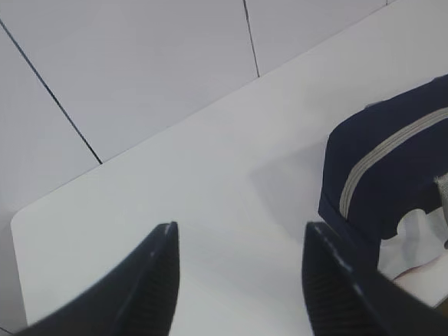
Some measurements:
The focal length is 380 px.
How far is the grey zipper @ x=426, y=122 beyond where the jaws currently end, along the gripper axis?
It's 27.3 cm.
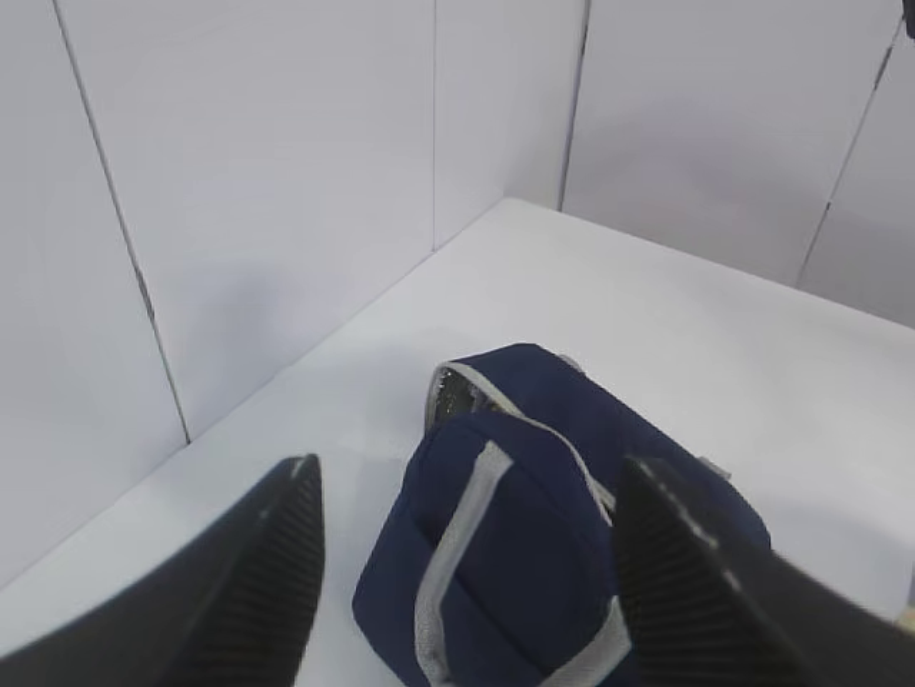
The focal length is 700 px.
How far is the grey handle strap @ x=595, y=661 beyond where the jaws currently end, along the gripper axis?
It's 14.9 cm.
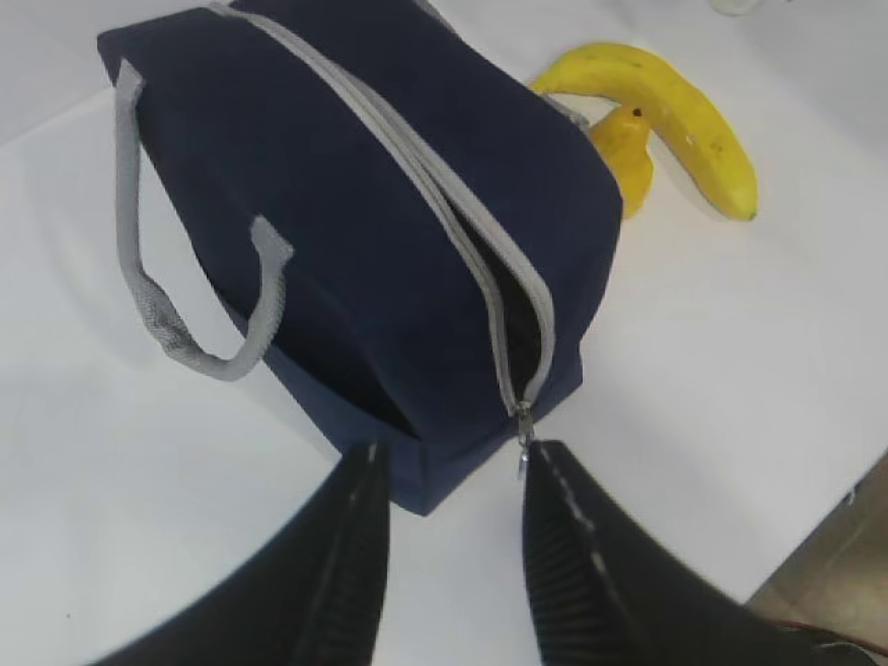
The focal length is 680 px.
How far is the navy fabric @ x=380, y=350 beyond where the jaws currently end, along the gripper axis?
It's 11.2 cm.
